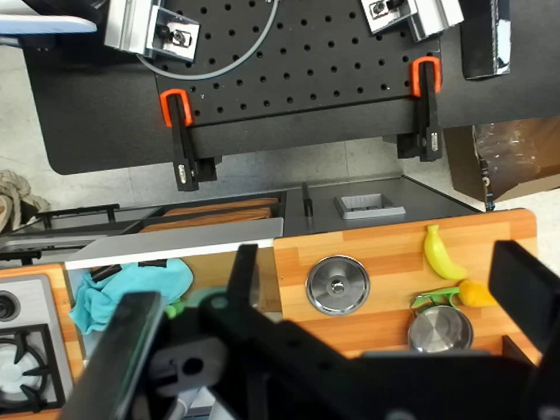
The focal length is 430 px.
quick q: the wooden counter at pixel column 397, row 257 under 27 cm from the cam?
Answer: No
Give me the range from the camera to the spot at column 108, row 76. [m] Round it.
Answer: 0.48 m
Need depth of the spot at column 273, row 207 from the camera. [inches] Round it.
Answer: 37 in
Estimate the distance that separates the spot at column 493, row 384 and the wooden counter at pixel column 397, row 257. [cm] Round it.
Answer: 54 cm
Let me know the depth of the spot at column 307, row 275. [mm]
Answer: 626 mm
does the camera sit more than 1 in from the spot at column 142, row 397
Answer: Yes
